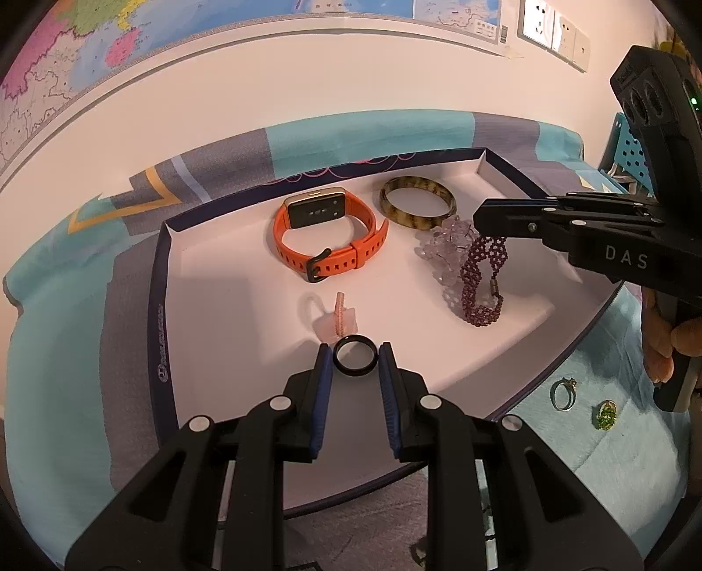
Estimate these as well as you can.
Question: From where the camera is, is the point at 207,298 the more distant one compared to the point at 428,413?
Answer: yes

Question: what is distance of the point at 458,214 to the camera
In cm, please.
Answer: around 19.9cm

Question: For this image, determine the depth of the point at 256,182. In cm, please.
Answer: around 23.5cm

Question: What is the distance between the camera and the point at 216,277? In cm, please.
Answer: around 15.8cm

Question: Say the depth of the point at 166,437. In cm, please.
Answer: around 7.7cm

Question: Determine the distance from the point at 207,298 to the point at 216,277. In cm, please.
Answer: around 1.7cm

